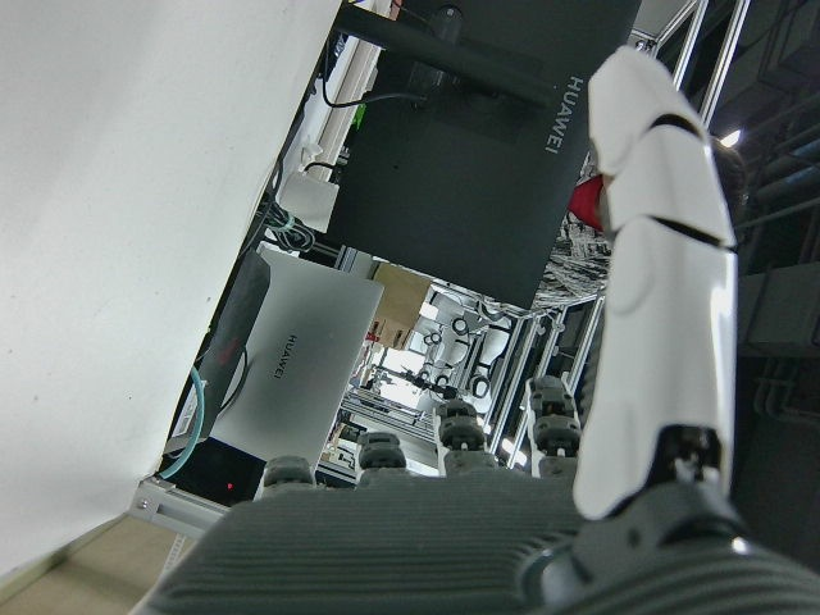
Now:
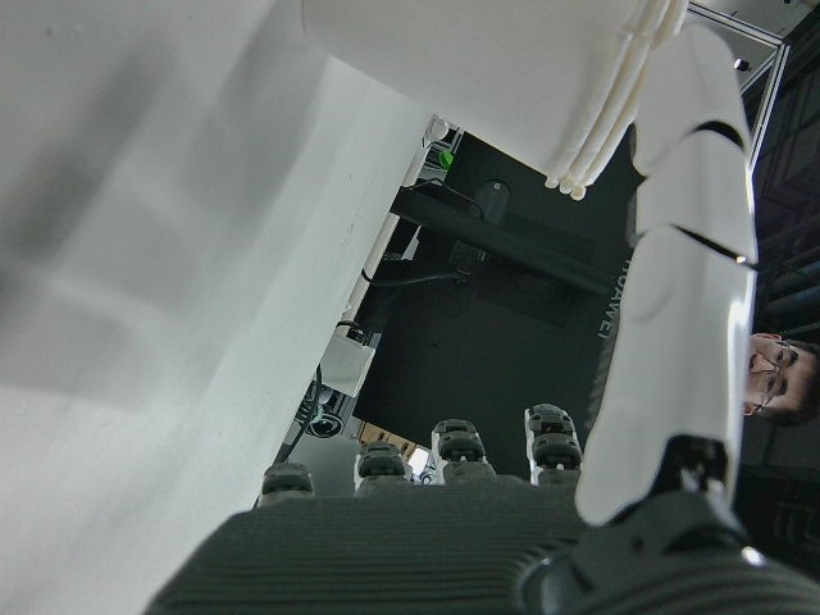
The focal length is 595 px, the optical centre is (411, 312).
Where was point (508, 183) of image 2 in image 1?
[460, 9]
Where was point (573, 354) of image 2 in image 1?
[523, 167]
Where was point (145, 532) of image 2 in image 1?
[125, 191]
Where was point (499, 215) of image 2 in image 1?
[453, 40]
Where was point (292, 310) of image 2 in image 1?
[240, 54]
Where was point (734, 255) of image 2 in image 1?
on the gripper
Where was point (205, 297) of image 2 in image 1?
out of view
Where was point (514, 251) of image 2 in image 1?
[463, 64]
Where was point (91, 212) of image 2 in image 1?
out of view
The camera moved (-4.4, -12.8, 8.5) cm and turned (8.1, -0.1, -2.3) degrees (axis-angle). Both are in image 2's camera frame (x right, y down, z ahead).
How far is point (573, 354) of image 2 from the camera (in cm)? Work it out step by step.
In image 1: (523, 167)
Lens distortion: small
Corrected for the turn = (523, 167) rotated by (-8.1, 0.1, 2.3) degrees = (525, 258)
Parallax in y = 258 - 354 = -96 px
Pixels from centre = 258 - 312 = -54 px
Depth = (focal length * move down - pixels from centre * move ahead) / parallax = (595 * (-12.8) - (-54) * 8.5) / (-96) = (-7616 - (-459)) / (-96) = -7157 / (-96) = 74.6 cm
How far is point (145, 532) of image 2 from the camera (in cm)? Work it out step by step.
In image 1: (125, 191)
Lens distortion: small
Corrected for the turn = (125, 191) rotated by (-8.1, 0.1, 2.3) degrees = (135, 266)
Parallax in y = 266 - 532 = -266 px
Pixels from centre = 266 - 312 = -46 px
Depth = (focal length * move down - pixels from centre * move ahead) / parallax = (595 * (-12.8) - (-46) * 8.5) / (-266) = (-7616 - (-391)) / (-266) = -7225 / (-266) = 27.2 cm
